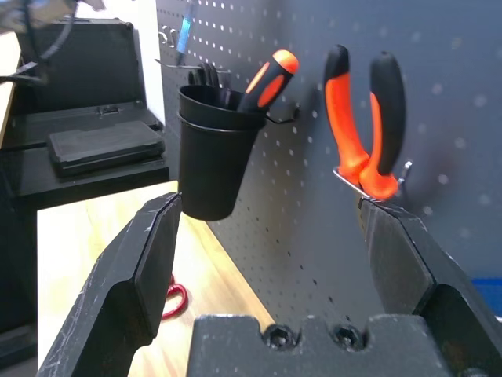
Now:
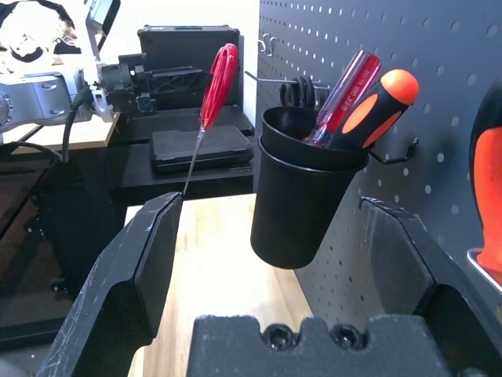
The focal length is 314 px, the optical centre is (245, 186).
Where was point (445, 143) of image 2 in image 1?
[315, 102]
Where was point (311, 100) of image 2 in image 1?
[216, 83]
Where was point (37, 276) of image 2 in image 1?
out of view
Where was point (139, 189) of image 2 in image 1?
[43, 195]
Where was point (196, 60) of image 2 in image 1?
[90, 54]
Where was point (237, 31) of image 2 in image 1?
[130, 24]
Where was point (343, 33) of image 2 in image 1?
[235, 25]
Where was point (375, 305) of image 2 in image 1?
[287, 241]
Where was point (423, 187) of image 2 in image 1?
[307, 138]
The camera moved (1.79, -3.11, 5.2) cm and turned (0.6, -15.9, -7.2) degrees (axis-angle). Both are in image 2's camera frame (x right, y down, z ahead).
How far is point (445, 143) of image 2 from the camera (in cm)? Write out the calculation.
Match in image 1: (315, 102)
Lens distortion: small
Without the rotation = (315, 102) rotated by (-0.6, 15.9, 7.2) degrees = (426, 112)
Shift in y = 112 − 143 = -31 px
Pixels from centre = 112 − 186 = -74 px
Depth = (focal length × move down − pixels from centre × move ahead) ÷ shift = (314 × (-3.11) − (-74) × 5.2) ÷ (-31) = (-976.54 − (-384.8)) ÷ (-31) = -591.74 ÷ (-31) = 19.1 cm
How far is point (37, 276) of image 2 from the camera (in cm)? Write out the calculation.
Match in image 1: out of view, so can't triangulate
Depth ≈ 122.4 cm
